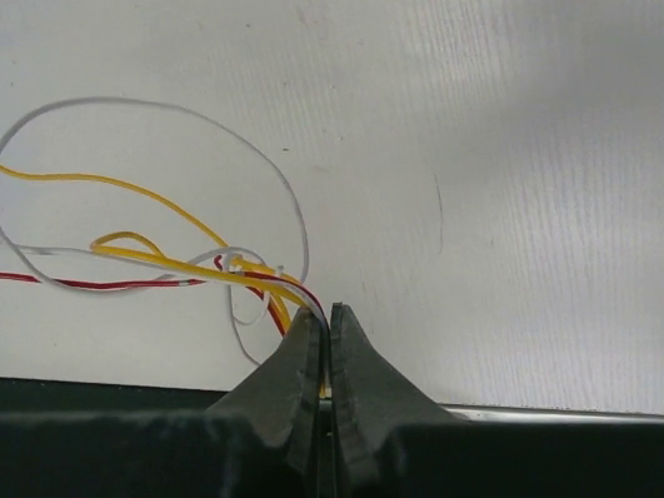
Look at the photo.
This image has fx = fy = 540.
The camera sees pixel (210, 168) at a depth of 34.3 centimeters.
Of pixel (527, 198) and pixel (284, 204), the one farther from the camera is pixel (284, 204).
The photo places pixel (288, 155) at a depth of 31.9 centimeters.
Of pixel (438, 36) and pixel (179, 120), the lower depth value goes to pixel (438, 36).
